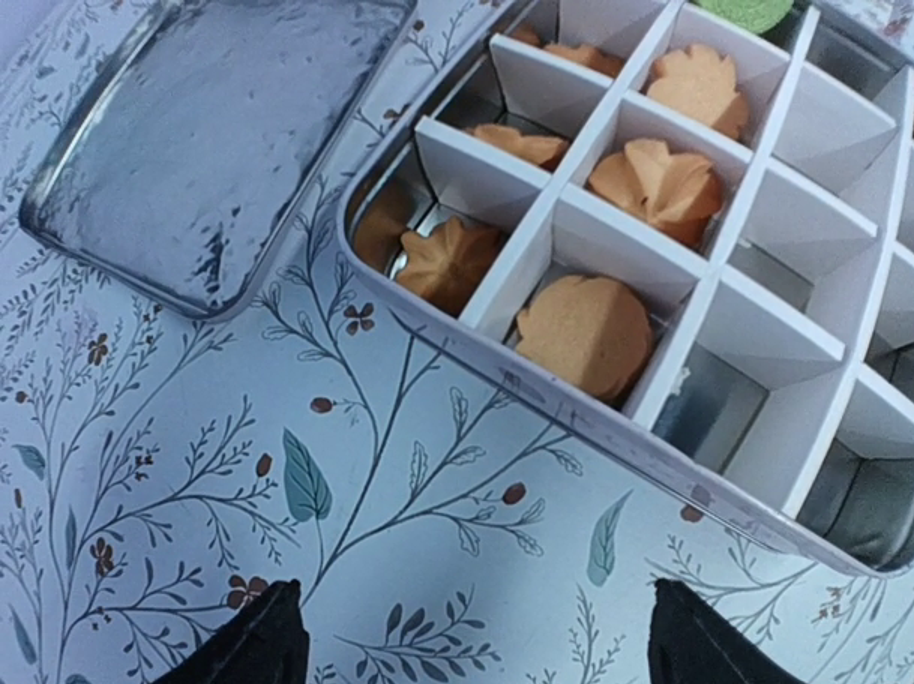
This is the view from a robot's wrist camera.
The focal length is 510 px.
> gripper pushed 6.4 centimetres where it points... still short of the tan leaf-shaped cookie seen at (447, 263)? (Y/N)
Y.
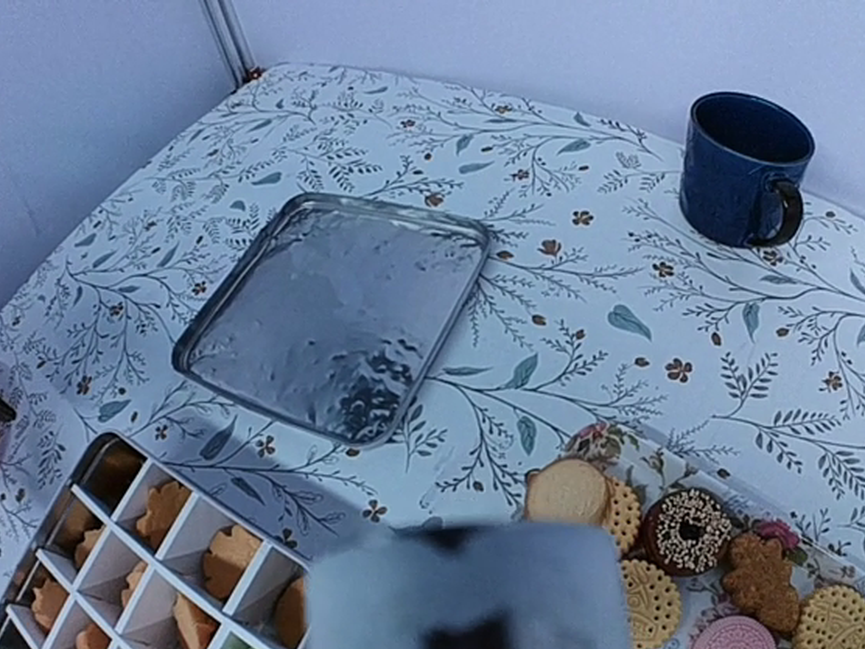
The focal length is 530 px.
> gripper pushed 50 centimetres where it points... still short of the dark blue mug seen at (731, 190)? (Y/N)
N.
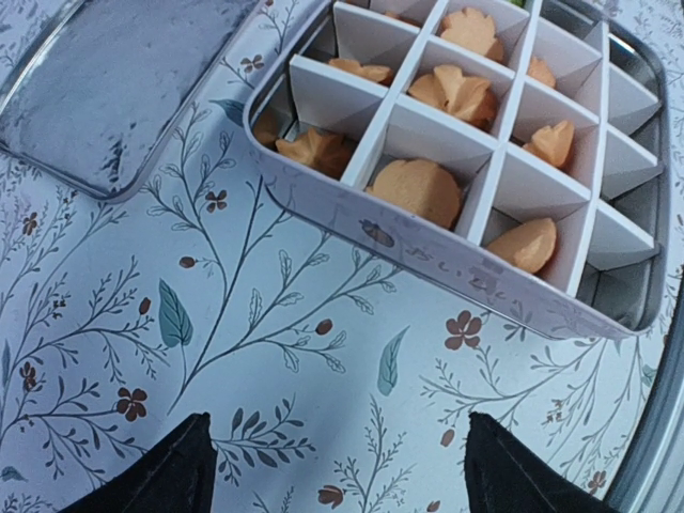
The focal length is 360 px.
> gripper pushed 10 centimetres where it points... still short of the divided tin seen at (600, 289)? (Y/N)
N.
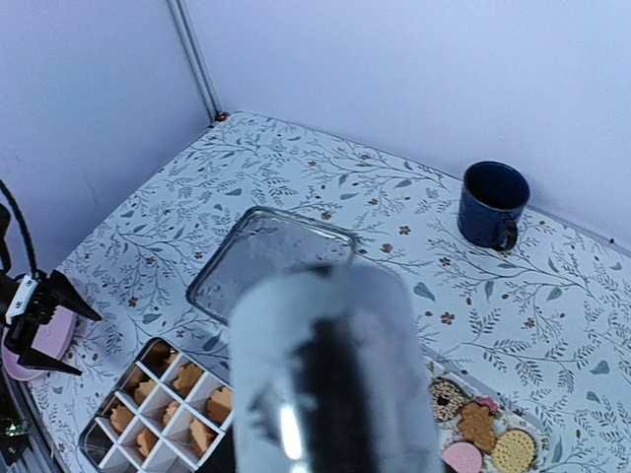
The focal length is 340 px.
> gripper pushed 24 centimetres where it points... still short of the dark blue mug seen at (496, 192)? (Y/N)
Y.
